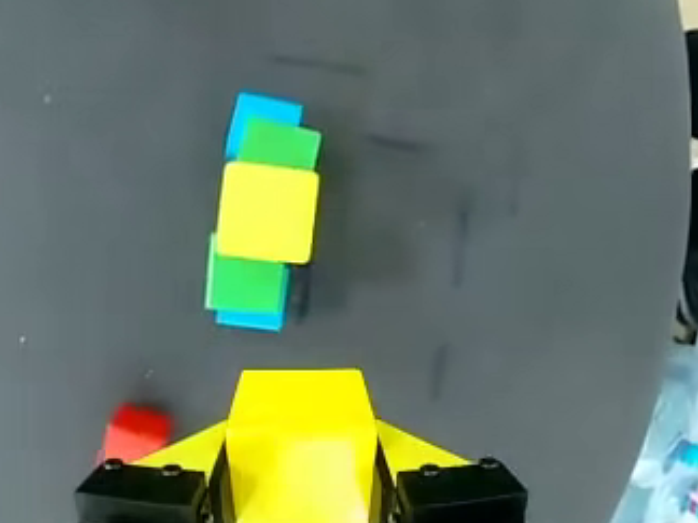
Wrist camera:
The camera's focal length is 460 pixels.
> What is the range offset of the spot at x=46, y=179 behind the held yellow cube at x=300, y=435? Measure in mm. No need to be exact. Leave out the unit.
118
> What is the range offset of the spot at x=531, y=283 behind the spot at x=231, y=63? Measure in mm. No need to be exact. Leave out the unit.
47
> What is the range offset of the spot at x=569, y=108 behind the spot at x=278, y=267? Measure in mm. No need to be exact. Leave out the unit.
89
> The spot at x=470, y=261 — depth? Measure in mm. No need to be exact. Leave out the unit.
256
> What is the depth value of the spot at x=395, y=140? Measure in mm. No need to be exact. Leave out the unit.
241
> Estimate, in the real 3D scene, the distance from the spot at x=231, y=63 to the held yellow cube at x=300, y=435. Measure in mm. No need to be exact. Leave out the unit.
200
